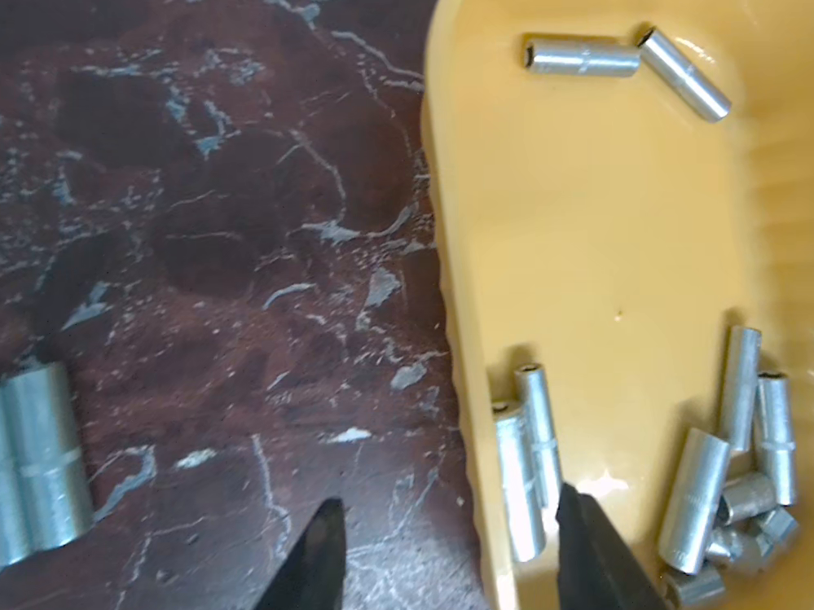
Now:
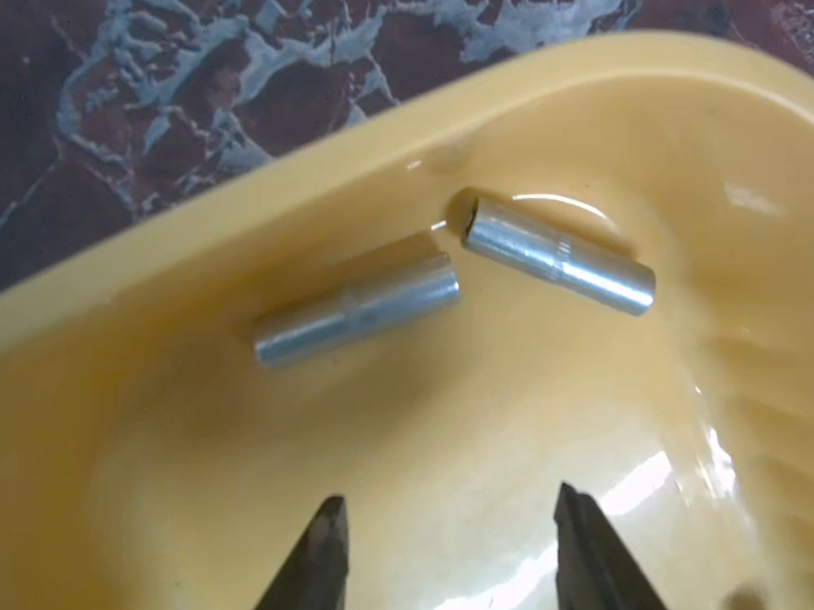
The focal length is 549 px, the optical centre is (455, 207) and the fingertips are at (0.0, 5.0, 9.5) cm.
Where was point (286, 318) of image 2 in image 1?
[552, 43]
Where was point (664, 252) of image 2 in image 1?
[736, 97]
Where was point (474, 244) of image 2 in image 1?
[643, 51]
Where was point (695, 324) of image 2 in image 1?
[744, 142]
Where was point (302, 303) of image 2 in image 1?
[561, 38]
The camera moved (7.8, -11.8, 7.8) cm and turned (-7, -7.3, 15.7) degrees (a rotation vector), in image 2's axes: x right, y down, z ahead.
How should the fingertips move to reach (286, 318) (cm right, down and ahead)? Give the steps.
Same point in image 1: (552, 43)
Lens distortion: small
With the camera's turn undone = (552, 43) rotated by (7, 7.3, -15.7) degrees = (570, -70)
Shift in y = -70 - 318 = -388 px
Pixels from centre = -70 - 207 = -277 px
Depth = (focal length × move down - pixels from centre × move ahead) / shift = (549 × (-11.8) - (-277) × 7.8) / (-388) = (-6478.2 - (-2160.6)) / (-388) = -4317.6 / (-388) = 11.1 cm
Right of the camera = (x - centre x) × depth / focal length = (286 - 455) × 11.1 / 549 = -3.4 cm
Down from the camera = (y - centre y) × depth / focal length = (318 - 207) × 11.1 / 549 = 2.2 cm
From the fingertips = (right, down, depth) - fingertips = (-3.4, 2.2, 11.1) - (0.0, 5.0, 9.5) = (-3.4, -2.8, 1.6) cm
Between the fingers? no
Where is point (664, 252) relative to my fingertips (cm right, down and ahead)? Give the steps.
Same point in image 1: (736, 97)
Lens distortion: small
With the camera's turn undone = (736, 97) rotated by (7, 7.3, -15.7) degrees = (789, -78)
Shift in y = -78 - 252 = -330 px
Pixels from centre = -78 - 207 = -285 px
Depth = (focal length × move down - pixels from centre × move ahead) / shift = (549 × (-11.8) - (-285) × 7.8) / (-330) = (-6478.2 - (-2223)) / (-330) = -4255.2 / (-330) = 12.9 cm
Right of the camera = (x - centre x) × depth / focal length = (664 - 455) × 12.9 / 549 = 4.9 cm
Down from the camera = (y - centre y) × depth / focal length = (252 - 207) × 12.9 / 549 = 1.1 cm
From the fingertips = (right, down, depth) - fingertips = (4.9, 1.1, 12.9) - (0.0, 5.0, 9.5) = (4.9, -3.9, 3.4) cm
Between the fingers? no
